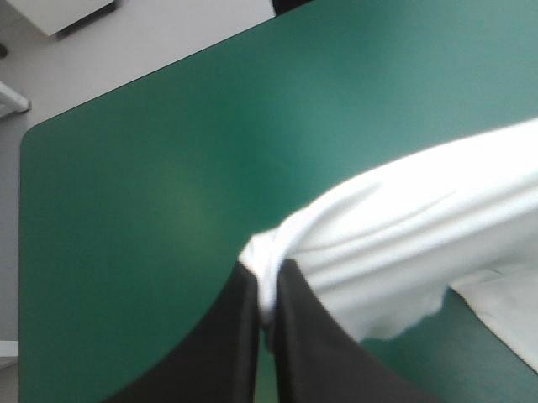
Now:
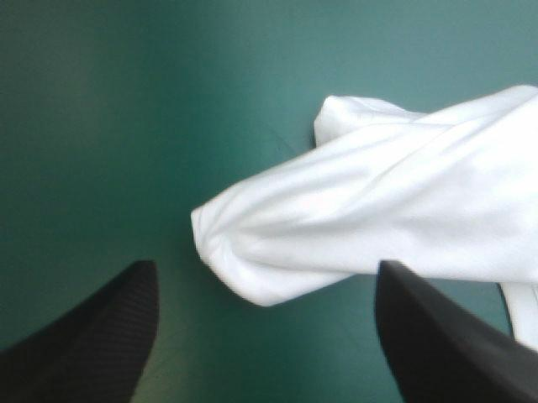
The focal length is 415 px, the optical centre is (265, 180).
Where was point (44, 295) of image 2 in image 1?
[200, 266]
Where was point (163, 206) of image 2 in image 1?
[256, 216]
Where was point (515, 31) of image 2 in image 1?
[432, 105]
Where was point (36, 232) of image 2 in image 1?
[196, 236]
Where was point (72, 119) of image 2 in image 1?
[212, 181]
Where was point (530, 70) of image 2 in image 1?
[442, 123]
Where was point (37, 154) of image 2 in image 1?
[196, 199]
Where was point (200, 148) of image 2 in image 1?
[273, 185]
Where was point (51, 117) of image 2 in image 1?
[202, 181]
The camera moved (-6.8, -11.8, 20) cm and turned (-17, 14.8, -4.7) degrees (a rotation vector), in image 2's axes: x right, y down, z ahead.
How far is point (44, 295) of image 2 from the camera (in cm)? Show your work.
In image 1: (200, 266)
Lens distortion: small
With the camera's turn undone = (200, 266) rotated by (17, -14.8, 4.7) degrees = (82, 132)
Shift in y = 132 - 295 = -163 px
Pixels from centre = 132 - 180 = -48 px
Depth = (focal length · move down - pixels from centre · move ahead) / shift = (415 · (-11.8) - (-48) · 20) / (-163) = (-4897 - (-960)) / (-163) = -3937 / (-163) = 24.2 cm
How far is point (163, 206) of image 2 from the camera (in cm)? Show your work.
In image 1: (256, 216)
Lens distortion: small
With the camera's turn undone = (256, 216) rotated by (17, -14.8, 4.7) degrees = (146, 84)
Shift in y = 84 - 206 = -122 px
Pixels from centre = 84 - 180 = -96 px
Depth = (focal length · move down - pixels from centre · move ahead) / shift = (415 · (-11.8) - (-96) · 20) / (-122) = (-4897 - (-1920)) / (-122) = -2977 / (-122) = 24.4 cm
